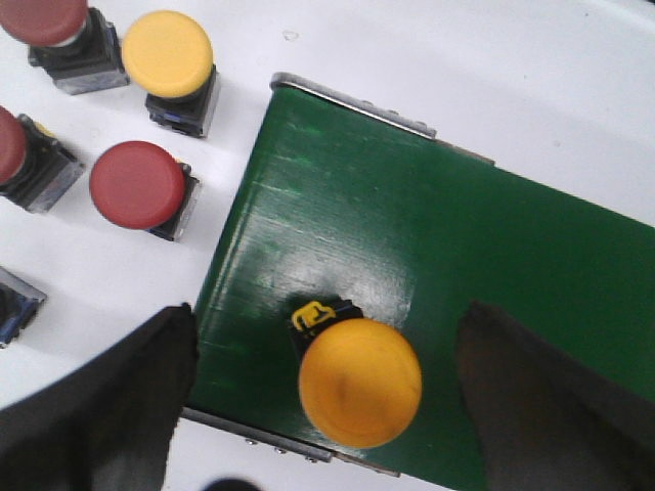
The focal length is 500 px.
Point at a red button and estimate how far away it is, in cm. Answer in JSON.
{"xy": [137, 179], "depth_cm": 21.5}
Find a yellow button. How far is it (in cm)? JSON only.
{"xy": [167, 48], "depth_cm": 22.0}
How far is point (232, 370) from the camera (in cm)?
21.9
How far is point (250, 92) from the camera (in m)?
0.300
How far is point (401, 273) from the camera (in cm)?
23.4
